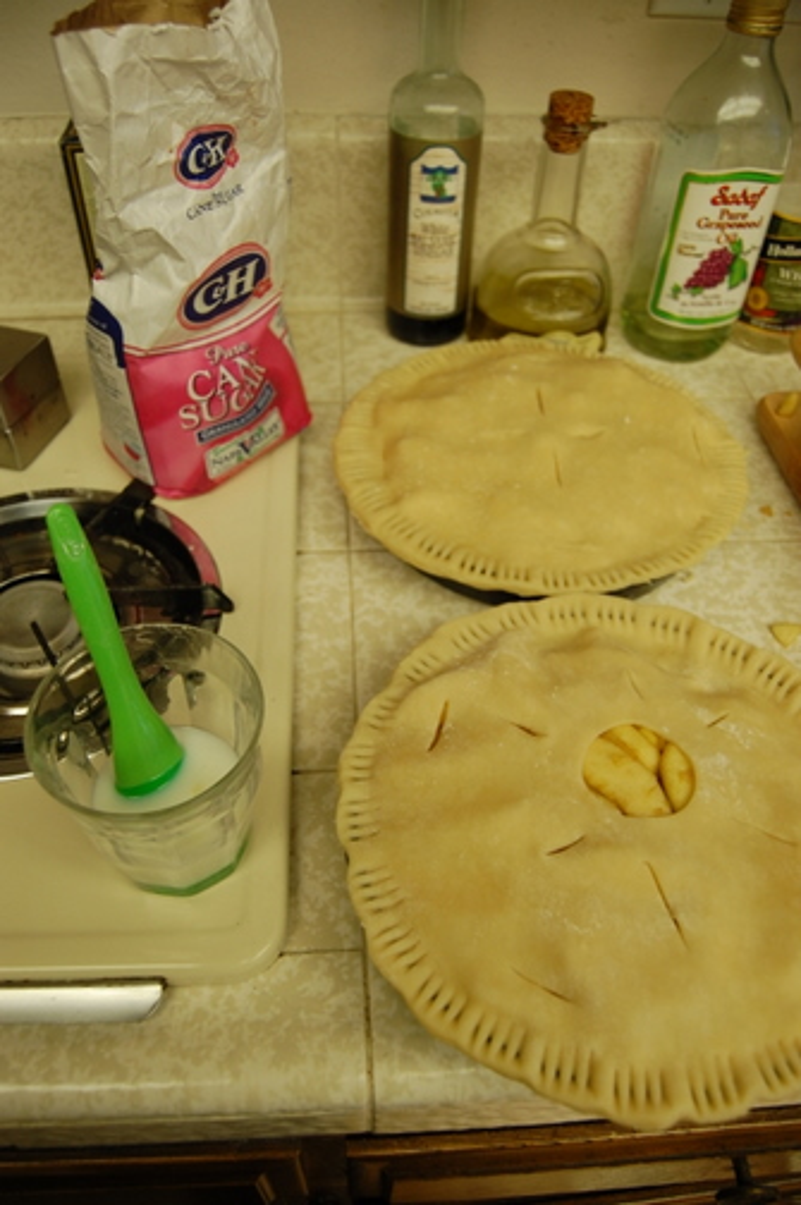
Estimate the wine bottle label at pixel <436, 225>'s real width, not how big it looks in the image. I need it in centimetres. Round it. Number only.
4
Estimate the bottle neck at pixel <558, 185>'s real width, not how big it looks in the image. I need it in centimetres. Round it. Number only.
3
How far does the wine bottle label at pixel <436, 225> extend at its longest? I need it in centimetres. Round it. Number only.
11
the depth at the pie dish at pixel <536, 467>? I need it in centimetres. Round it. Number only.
76
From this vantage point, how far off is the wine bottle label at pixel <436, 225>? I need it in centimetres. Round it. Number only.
81
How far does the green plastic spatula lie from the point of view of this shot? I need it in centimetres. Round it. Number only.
57
